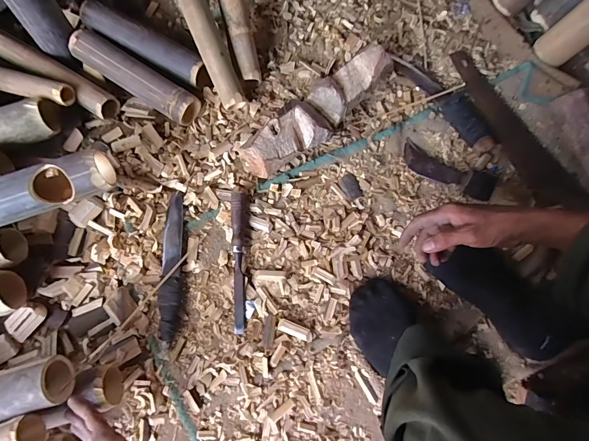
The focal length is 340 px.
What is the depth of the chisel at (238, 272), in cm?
58.9
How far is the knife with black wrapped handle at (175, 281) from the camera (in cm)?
59.3
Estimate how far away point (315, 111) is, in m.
0.61
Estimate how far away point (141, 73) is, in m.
0.62
